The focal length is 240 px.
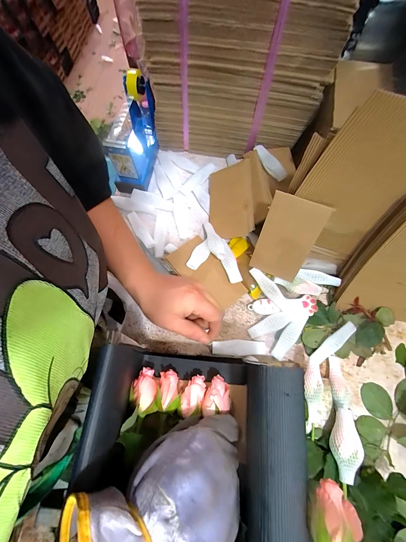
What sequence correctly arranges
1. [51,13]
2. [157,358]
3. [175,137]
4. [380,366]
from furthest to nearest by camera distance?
[51,13], [175,137], [380,366], [157,358]

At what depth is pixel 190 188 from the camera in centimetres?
50.3

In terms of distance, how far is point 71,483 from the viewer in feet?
0.60

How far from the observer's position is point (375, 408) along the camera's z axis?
0.37m

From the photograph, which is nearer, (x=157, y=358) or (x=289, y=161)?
(x=157, y=358)

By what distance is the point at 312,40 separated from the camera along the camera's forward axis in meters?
0.32

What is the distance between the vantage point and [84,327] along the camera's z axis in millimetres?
170

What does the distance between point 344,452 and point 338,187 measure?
1.118 ft

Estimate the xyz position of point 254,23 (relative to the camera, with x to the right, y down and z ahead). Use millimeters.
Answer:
(65, -315, 301)

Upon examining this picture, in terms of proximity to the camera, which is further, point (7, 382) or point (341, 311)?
point (341, 311)

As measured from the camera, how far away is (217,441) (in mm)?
219

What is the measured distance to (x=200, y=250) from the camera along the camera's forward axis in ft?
1.39

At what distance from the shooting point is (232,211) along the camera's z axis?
0.45 m

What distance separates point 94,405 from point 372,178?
1.234 ft

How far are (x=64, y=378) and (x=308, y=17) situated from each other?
1.493ft

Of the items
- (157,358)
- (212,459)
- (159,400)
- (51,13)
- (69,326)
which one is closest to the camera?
(69,326)

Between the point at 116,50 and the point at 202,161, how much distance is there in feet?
8.05

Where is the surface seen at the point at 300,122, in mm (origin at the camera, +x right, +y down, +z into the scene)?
(177, -271, 431)

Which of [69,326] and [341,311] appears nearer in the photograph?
[69,326]

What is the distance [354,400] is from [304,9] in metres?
0.54

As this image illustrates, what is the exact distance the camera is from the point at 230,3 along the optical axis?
28.9 centimetres

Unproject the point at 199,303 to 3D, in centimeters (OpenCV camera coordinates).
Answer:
(-0.4, 3.7, 27.2)

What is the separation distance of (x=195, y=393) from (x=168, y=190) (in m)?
0.40
